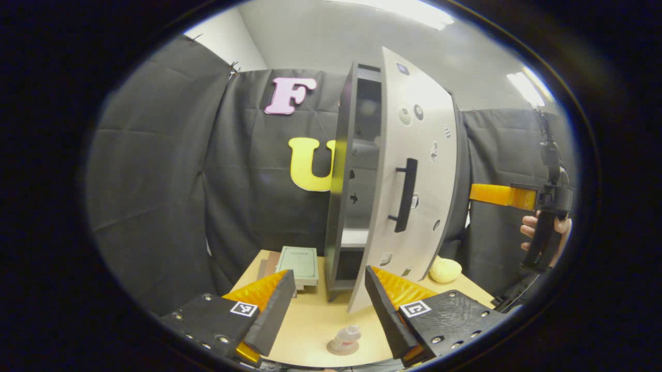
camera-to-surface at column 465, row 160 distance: 1.01 m
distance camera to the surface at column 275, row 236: 0.98 m
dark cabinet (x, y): column 339, row 206
